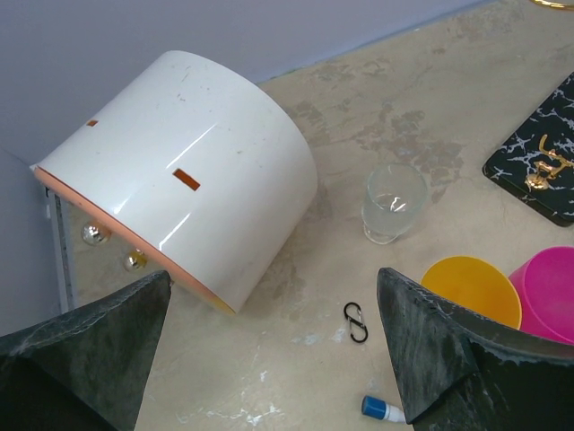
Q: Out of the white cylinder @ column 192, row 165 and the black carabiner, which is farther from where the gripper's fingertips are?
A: The black carabiner
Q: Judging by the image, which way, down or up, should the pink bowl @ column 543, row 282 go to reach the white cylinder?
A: Up
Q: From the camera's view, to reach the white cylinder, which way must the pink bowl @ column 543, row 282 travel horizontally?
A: Left
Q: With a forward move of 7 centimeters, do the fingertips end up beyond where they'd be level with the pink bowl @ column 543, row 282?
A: No
